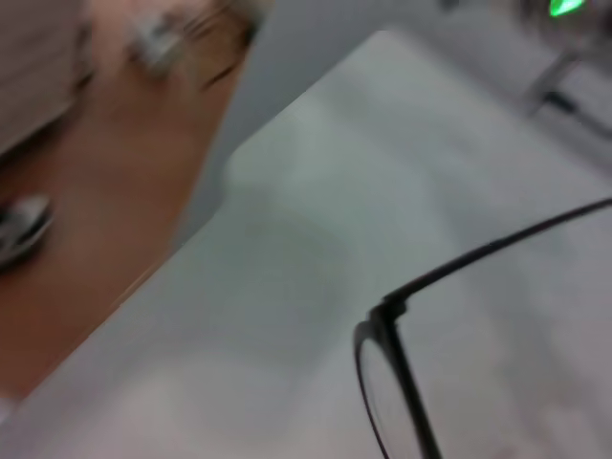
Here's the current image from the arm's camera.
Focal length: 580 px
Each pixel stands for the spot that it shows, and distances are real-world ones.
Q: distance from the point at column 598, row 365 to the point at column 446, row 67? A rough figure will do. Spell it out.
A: forty-eight centimetres
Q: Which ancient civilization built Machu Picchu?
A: The Inca
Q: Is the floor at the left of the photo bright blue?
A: No, the floor is reddish-brown.
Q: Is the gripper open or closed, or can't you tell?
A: Can't tell; no gripper is clearly visible
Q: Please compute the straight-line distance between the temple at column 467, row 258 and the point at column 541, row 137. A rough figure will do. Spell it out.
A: thirty-six centimetres
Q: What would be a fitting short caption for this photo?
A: Dark-framed glasses above a blurry pale surface
